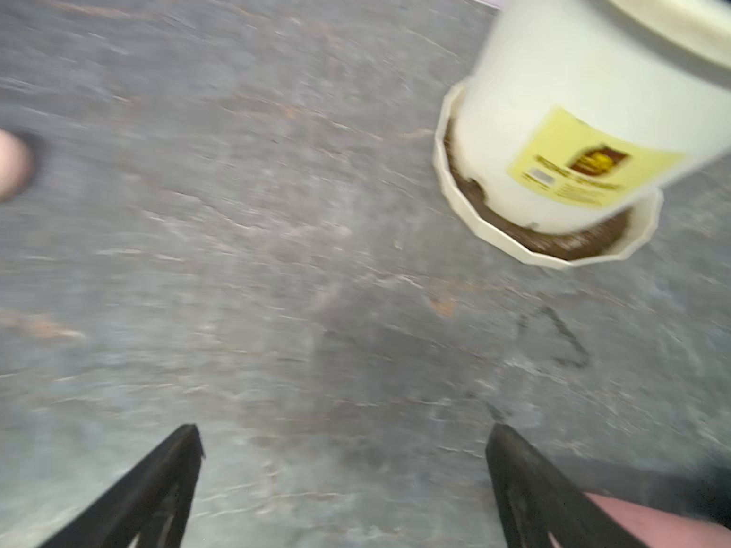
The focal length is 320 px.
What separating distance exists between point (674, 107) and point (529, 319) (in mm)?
127

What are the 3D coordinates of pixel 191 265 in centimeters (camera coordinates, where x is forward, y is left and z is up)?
(19.7, 11.3, 0.5)

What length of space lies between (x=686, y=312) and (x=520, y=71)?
0.197m

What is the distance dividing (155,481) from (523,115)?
0.213 metres

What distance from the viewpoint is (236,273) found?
0.654ft

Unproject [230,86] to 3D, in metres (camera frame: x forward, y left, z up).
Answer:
(0.249, 0.112, 0.144)

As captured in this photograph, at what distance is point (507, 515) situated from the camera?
0.096 meters

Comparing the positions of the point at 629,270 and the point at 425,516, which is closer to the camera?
the point at 425,516

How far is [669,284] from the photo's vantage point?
24.1 cm

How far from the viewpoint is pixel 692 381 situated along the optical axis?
8.66 inches

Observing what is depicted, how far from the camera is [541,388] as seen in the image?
8.04 inches

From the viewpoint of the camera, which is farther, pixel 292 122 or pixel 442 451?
pixel 292 122

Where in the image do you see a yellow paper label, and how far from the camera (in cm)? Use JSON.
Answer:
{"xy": [590, 158], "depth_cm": 16.0}

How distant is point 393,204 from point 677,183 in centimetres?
23.6

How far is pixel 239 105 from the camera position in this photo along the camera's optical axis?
24.3 centimetres

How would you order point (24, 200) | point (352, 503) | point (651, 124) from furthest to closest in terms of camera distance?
1. point (24, 200)
2. point (352, 503)
3. point (651, 124)

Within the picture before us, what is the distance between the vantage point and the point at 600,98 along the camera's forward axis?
140 mm

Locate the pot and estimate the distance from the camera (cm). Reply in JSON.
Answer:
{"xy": [572, 87], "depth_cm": 14.9}

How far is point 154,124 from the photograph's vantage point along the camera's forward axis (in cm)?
22.7
